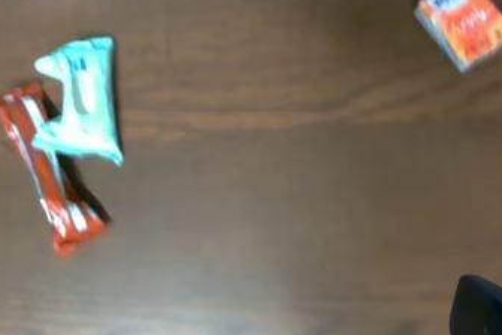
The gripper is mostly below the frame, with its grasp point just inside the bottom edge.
1. How far ahead, along the approach direction, is the bar from the gripper fingers? Use mm. Leave out the unit.
329
2. How far ahead, along the approach direction, is the packet from the gripper fingers? Use mm. Leave out the unit.
363
3. How far ahead, along the approach direction, is the small orange box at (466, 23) from the gripper fingers? Use mm. Leave out the unit.
374
4. Which way is the bar from the fingertips, left or right, and how far? Use mm.
134 to the left
